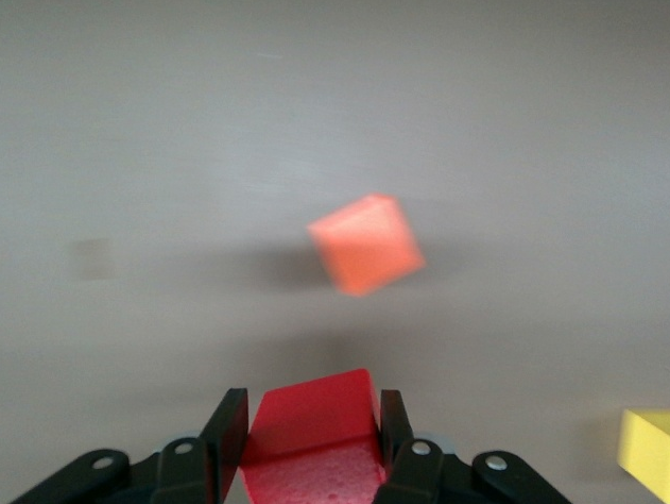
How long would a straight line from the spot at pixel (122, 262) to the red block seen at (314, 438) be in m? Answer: 0.216
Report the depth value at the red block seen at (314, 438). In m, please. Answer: 0.146
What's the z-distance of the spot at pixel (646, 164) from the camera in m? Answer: 0.304
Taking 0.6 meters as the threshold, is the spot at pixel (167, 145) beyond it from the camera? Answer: no
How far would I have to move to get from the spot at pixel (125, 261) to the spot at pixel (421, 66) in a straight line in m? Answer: 0.251
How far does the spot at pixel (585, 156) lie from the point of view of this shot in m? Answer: 0.301
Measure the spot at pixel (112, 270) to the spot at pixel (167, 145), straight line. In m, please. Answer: 0.098
